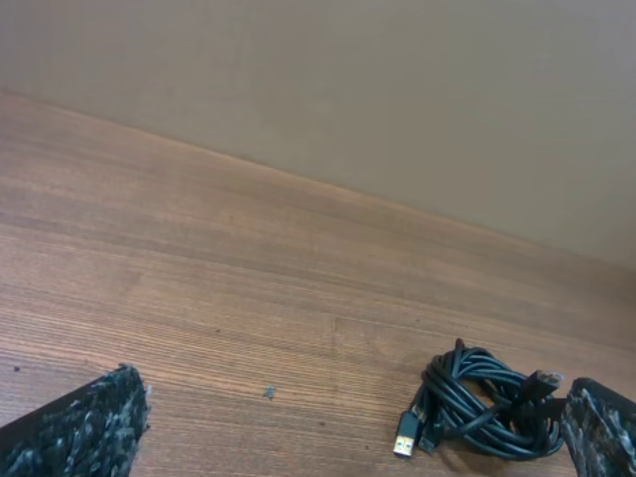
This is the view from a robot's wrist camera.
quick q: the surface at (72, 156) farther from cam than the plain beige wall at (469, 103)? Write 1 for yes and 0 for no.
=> 0
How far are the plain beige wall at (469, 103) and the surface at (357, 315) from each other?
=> about 35 centimeters
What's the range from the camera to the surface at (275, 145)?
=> about 61 centimeters
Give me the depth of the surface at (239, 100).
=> about 58 centimeters
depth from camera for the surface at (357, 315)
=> about 40 centimeters
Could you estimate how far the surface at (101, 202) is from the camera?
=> about 43 centimeters
